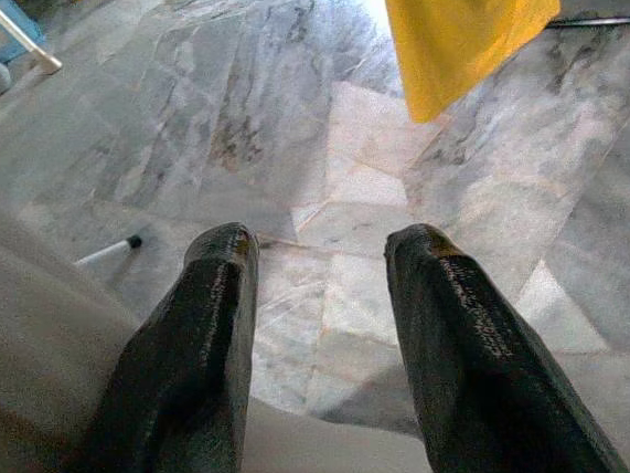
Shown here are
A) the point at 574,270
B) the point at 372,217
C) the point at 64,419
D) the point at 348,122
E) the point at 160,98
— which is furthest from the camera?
the point at 160,98

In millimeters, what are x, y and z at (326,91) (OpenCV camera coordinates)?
(27, -356, 1086)

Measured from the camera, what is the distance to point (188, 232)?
3.140ft

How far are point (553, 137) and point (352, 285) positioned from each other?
0.48m

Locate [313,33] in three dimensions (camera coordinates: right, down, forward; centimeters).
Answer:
(-0.3, -56.5, 122.9)

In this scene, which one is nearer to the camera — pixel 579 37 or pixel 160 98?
pixel 579 37

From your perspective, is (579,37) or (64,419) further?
(579,37)

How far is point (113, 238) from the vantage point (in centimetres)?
100.4

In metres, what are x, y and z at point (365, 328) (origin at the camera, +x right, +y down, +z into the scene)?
(0.086, 0.155, 0.750)

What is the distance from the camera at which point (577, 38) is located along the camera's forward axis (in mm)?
967

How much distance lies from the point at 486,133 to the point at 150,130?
2.747ft

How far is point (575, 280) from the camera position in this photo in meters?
0.70

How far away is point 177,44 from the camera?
1.38m

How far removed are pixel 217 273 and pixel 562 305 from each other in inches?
29.09

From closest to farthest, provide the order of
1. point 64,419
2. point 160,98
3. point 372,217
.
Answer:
point 64,419
point 372,217
point 160,98

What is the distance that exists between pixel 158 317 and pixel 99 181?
1.18m

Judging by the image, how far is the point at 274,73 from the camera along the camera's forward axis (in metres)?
1.18

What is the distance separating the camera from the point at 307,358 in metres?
0.75

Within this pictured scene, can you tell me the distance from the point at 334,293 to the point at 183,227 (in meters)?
0.38

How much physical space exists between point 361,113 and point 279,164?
0.22 meters

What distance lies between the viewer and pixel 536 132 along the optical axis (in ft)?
2.84

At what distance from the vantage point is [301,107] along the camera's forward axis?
107.7 centimetres

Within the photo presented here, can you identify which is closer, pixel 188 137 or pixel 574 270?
pixel 574 270
